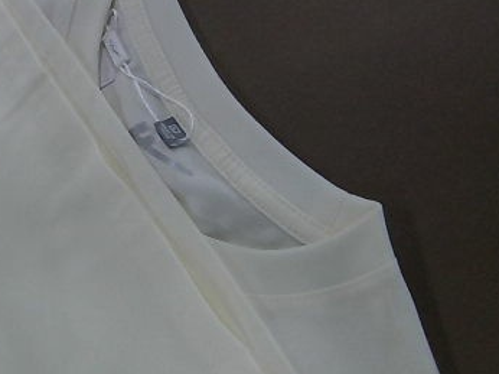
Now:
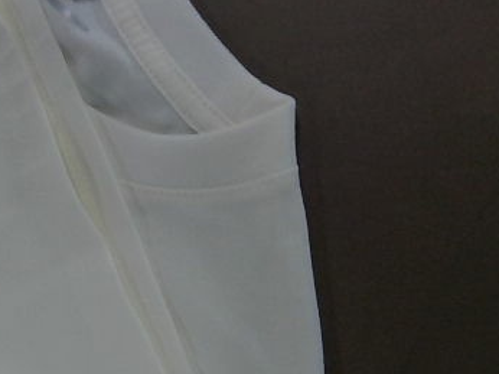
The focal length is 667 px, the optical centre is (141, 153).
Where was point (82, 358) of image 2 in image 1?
out of view
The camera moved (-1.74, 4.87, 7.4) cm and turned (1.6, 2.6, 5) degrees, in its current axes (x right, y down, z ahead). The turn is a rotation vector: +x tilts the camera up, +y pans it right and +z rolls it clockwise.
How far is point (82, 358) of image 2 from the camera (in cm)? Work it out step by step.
In image 1: out of view, so can't triangulate
Depth by eye ≈ 24.5 cm
